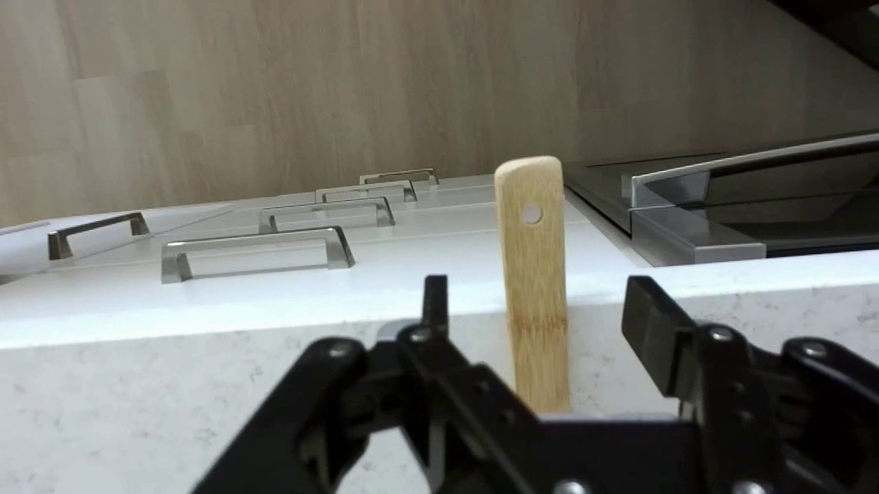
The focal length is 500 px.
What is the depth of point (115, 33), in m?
1.156
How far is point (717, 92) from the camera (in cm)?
106.3
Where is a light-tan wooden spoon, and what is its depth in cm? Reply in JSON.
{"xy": [536, 274], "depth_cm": 19.7}
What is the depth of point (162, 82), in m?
1.172
